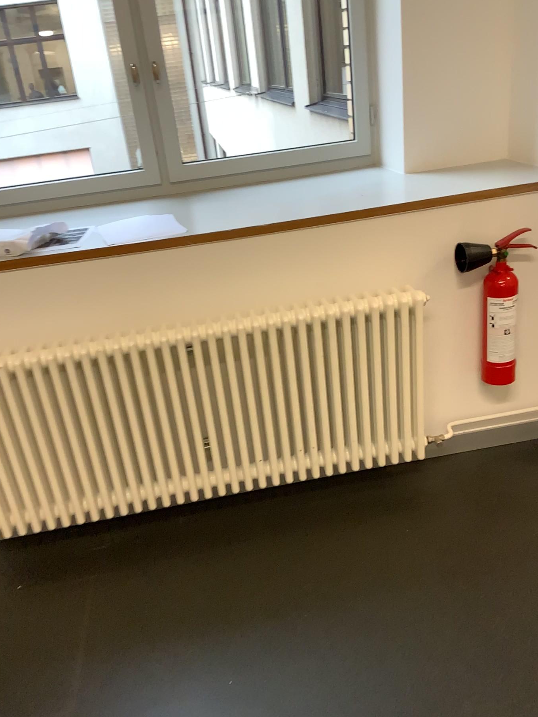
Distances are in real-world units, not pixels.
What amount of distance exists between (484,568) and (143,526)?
111 cm

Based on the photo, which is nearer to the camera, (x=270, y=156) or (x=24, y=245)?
(x=24, y=245)

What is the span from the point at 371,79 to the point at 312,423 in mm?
1411

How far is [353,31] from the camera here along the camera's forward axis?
242 centimetres

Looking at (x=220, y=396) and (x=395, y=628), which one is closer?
(x=395, y=628)

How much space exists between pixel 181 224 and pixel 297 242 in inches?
15.1

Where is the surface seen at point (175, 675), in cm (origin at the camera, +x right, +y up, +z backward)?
(-24, -81, -164)

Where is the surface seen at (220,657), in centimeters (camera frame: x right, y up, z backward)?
(-13, -79, -167)

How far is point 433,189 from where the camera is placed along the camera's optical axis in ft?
6.91

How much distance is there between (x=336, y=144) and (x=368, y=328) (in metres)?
1.08

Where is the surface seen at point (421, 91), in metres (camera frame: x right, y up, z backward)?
(0.56, 0.97, -2.27)

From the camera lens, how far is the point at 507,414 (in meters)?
2.33

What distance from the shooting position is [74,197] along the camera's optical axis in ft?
8.28

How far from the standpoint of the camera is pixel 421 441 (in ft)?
7.10

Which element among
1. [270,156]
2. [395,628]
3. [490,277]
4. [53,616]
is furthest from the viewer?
[270,156]

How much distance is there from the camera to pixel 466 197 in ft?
6.50

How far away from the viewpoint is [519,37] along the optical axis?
215cm

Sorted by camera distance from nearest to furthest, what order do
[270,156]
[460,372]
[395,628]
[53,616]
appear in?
[395,628] < [53,616] < [460,372] < [270,156]

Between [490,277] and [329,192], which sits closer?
[490,277]

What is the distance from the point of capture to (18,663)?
1.73 meters

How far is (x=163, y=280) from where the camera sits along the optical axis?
194cm

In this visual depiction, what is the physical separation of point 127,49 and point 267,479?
1.65m

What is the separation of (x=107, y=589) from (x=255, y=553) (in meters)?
0.46
